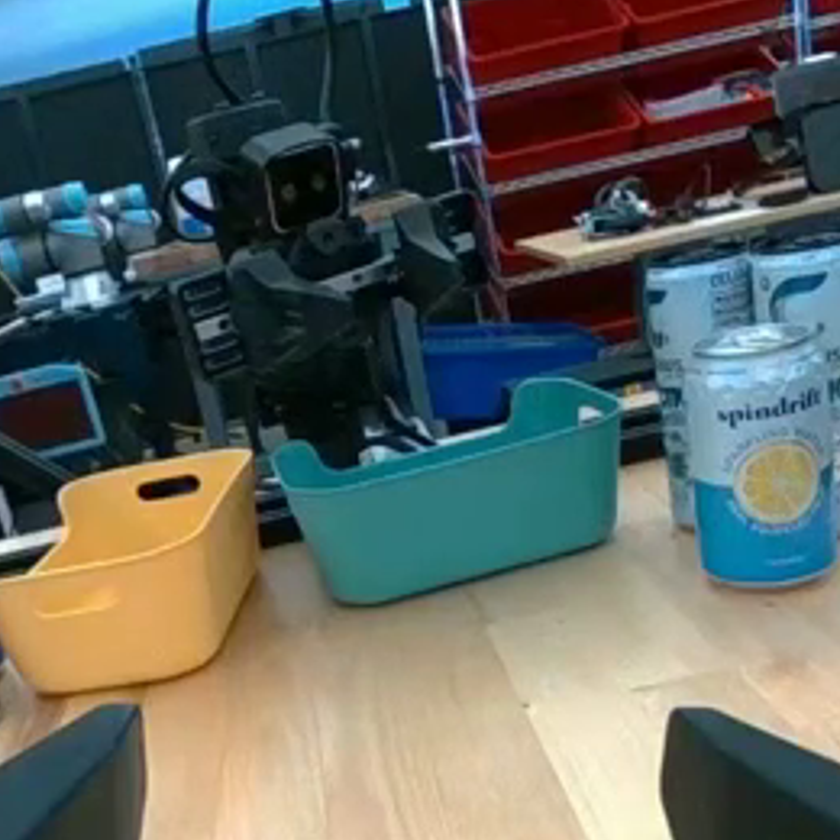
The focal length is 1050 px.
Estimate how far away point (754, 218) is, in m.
2.71
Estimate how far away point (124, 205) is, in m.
3.38
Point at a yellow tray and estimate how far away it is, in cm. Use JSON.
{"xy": [117, 618], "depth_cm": 56.4}
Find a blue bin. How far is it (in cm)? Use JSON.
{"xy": [424, 521], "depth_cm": 59.8}
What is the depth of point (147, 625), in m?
0.57
